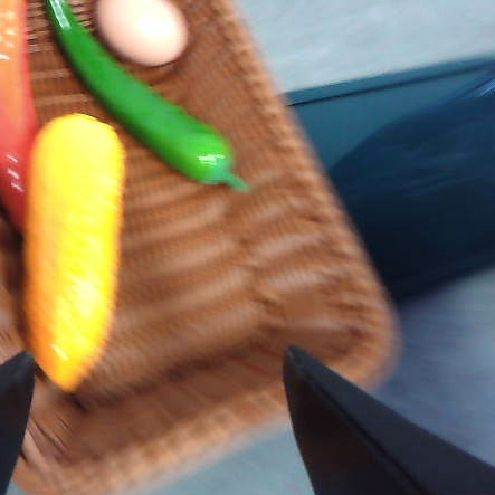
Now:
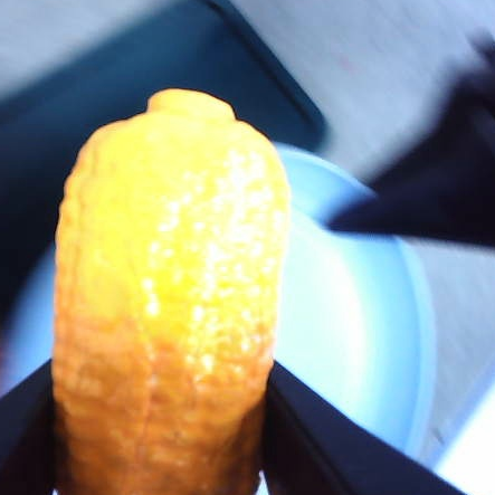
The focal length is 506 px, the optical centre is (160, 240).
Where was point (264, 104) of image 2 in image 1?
out of view
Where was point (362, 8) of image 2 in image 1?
out of view
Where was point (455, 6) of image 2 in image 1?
out of view
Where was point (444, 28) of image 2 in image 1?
out of view
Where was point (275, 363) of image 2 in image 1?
on the gripper
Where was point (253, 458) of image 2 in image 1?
on the gripper
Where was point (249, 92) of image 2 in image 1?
out of view
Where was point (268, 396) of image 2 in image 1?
on the gripper
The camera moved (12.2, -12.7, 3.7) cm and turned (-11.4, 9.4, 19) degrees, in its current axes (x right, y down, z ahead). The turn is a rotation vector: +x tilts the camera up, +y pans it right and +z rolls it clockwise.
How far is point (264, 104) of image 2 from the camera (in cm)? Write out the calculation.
Match in image 1: out of view, so can't triangulate
Depth ~ 38.8 cm
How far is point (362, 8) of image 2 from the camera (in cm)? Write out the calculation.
Match in image 1: out of view, so can't triangulate
Depth ~ 44.3 cm
